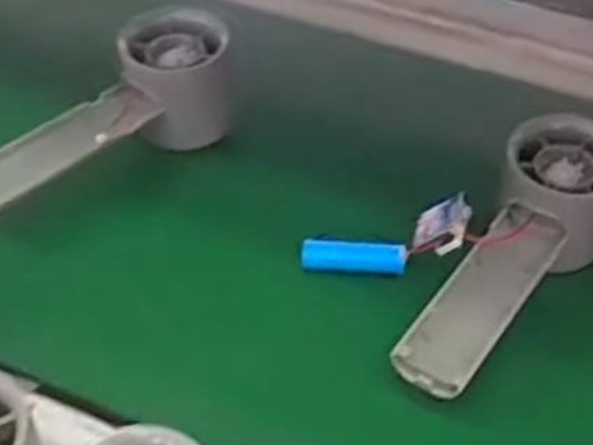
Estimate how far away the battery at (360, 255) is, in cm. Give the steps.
Endpoints: (300, 254), (407, 261)
True size: about 5.3 cm
Size in pixels = sqrt((407 - 300)^2 + (261 - 254)^2) = 107 px
Focal length: about 920 px
Depth = focal length * true size / size in pixels = 920 * 5.3 / 107 = 45.6 cm
